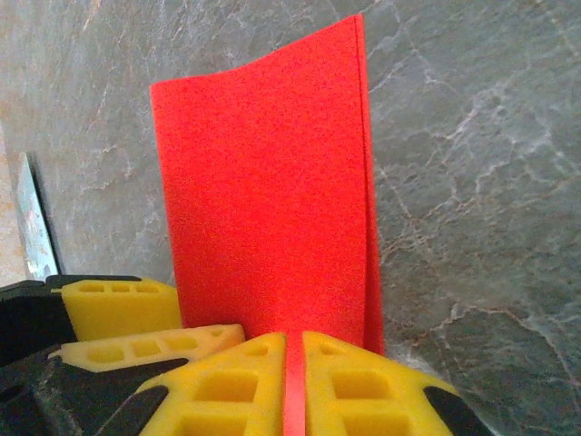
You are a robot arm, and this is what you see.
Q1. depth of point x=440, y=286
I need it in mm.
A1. 87

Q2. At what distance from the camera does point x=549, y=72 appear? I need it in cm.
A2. 7

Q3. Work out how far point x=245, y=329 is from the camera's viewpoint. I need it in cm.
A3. 14

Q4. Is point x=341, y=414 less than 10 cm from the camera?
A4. yes

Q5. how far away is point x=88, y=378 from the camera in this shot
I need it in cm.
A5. 9

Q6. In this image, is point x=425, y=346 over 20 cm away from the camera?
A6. no

